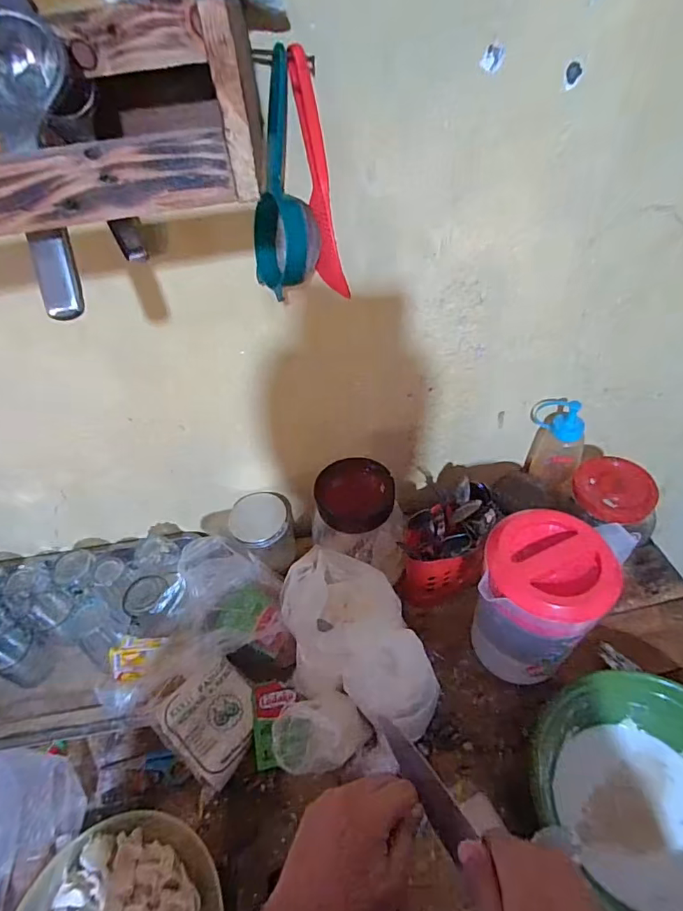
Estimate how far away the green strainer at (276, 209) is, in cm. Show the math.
Opposite edges: (281, 43), (281, 300)
True size ≈ 22.1 cm
Apparent size = 300 − 43 = 257 px
Focal length ≈ 490 px
Distance = focal length × true size ÷ apparent size = 490 × 22.1 ÷ 257 = 42.1 cm
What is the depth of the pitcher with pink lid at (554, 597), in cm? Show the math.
Opposite edges: (565, 512), (520, 685)
True size ≈ 21.1 cm
Apparent size = √((565 − 520)² + (685 − 512)²) = 179 px
Distance = focal length × true size ÷ apparent size = 490 × 21.1 ÷ 179 = 57.8 cm
